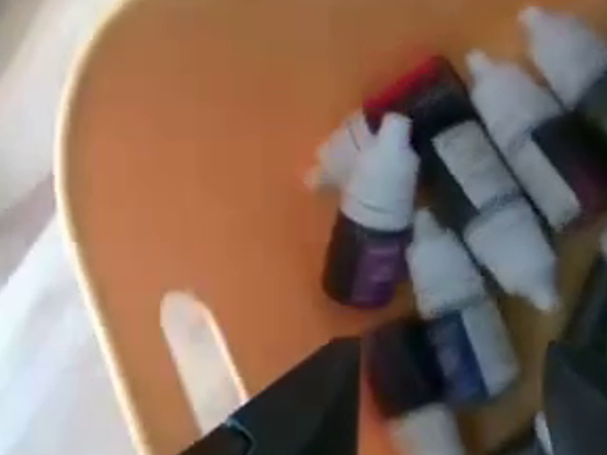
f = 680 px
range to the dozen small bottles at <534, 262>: 0.151 m
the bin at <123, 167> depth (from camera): 0.141 m
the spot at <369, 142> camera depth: 0.170 m
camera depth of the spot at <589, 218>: 0.151 m
